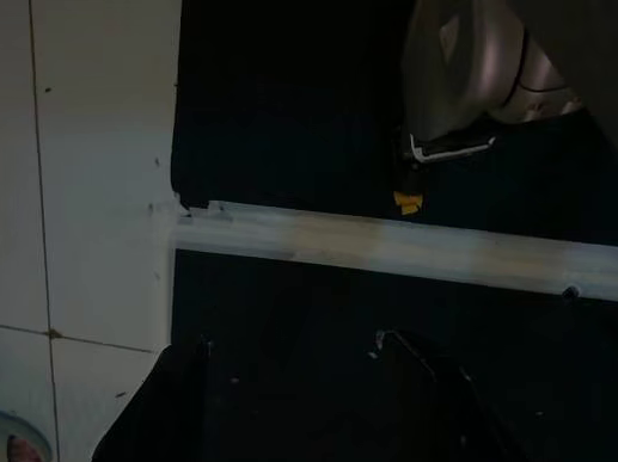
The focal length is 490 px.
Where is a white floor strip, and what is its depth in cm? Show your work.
Location: (462, 256)
Endpoints: (407, 275), (413, 223)
Size in the image = √((413 - 407)² + (275 - 223)²) = 52 px
Physical size ≈ 7.0 cm
Distance = focal length × physical size / size in the image = 490 × 7.0 / 52 = 66.0 cm
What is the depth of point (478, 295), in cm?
63.9
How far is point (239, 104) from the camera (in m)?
0.587
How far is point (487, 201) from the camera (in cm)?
59.1
